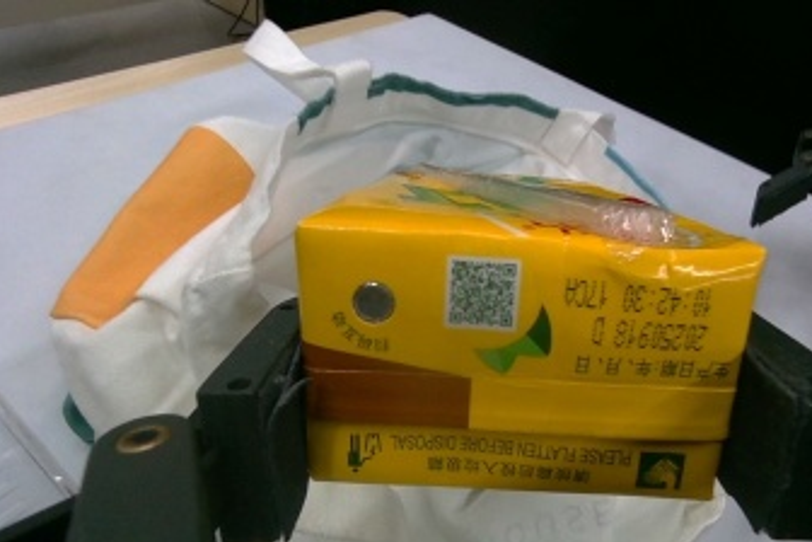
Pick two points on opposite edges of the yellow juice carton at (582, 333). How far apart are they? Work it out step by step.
Real span ≈ 6.3 cm
Edges: (303, 319), (742, 342)
Apparent span = √((742 - 303)² + (342 - 319)²) = 440 px
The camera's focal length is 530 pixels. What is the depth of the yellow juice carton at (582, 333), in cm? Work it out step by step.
Depth = focal length · real span / apparent span = 530 · 6.3 / 440 = 7.6 cm
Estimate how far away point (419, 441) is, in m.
0.081
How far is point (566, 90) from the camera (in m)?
0.518
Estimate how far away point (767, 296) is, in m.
0.358
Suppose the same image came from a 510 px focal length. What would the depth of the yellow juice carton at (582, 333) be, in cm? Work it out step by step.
Depth = focal length · real span / apparent span = 510 · 6.3 / 440 = 7.3 cm
